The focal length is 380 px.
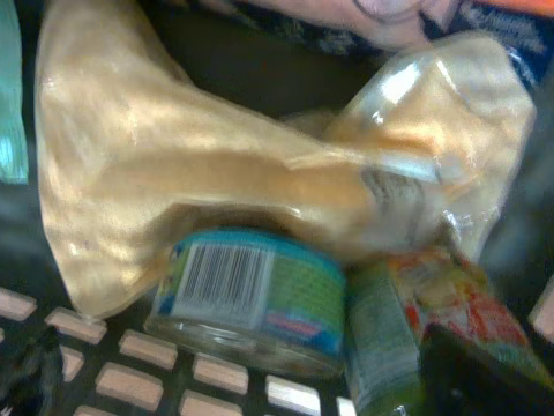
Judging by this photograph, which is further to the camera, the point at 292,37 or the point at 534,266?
the point at 534,266

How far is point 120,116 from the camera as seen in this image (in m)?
0.131

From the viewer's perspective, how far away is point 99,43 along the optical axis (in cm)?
12.8

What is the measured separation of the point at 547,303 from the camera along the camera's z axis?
166 millimetres

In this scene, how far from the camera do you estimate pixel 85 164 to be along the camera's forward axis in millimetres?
135

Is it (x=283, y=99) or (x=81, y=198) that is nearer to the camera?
(x=81, y=198)

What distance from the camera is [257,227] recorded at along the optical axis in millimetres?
147

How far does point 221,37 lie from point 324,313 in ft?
0.380

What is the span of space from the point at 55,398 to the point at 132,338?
0.097m

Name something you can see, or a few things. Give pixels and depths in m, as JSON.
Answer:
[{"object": "tin can", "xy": [248, 297], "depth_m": 0.124}, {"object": "green-and-red labelled jar", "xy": [421, 318], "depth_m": 0.133}, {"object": "yellowish plastic bag", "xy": [167, 173], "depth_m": 0.137}]

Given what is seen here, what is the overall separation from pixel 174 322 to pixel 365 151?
0.092 metres

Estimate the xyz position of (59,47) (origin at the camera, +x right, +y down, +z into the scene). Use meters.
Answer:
(-0.078, -0.058, 0.128)

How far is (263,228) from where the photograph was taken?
0.482 ft

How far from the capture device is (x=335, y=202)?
0.141 m

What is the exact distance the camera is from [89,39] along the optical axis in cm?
12.8

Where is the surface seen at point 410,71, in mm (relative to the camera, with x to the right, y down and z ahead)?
(44, -46, 128)

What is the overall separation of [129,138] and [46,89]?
0.113 ft
